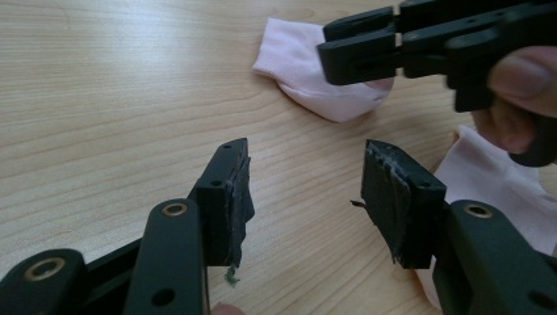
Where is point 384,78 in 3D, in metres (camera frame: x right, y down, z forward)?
(0.055, -0.041, 0.147)

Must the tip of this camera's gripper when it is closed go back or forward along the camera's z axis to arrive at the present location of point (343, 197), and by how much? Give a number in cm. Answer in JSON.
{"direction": "forward", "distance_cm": 4.5}

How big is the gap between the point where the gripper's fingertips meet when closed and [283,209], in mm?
34

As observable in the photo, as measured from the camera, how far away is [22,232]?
0.100 meters

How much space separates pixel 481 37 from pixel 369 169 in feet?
0.241

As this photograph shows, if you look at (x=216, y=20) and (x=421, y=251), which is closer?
(x=421, y=251)

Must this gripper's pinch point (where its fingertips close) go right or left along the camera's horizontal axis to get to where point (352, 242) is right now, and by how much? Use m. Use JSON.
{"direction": "right", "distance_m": 0.028}

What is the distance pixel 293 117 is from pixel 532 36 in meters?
0.116

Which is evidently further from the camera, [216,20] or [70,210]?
[216,20]

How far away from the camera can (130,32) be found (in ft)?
0.574

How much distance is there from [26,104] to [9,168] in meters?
0.034

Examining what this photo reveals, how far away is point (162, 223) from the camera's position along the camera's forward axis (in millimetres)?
65

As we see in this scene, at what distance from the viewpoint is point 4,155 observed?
112 millimetres

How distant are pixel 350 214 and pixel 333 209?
0.40 inches

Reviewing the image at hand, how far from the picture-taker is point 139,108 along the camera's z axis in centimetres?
14.6

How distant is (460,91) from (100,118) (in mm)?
170

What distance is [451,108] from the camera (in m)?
0.258

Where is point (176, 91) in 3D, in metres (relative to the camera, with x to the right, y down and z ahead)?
(-0.058, -0.038, 0.161)

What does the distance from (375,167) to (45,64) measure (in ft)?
0.538

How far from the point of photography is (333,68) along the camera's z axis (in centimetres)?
15.1

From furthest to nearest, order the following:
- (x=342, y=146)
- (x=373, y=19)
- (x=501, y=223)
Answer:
(x=342, y=146) > (x=373, y=19) > (x=501, y=223)

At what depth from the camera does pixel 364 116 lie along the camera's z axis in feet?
0.677

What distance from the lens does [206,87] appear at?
0.559 ft

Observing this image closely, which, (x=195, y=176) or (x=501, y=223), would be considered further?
(x=195, y=176)

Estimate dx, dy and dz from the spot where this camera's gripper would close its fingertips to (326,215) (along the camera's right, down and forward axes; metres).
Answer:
(0.015, 0.023, 0.034)

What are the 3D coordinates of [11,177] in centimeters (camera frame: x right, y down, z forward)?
(-10.3, 0.8, 10.9)

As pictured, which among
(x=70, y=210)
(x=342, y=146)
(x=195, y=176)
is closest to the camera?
(x=70, y=210)
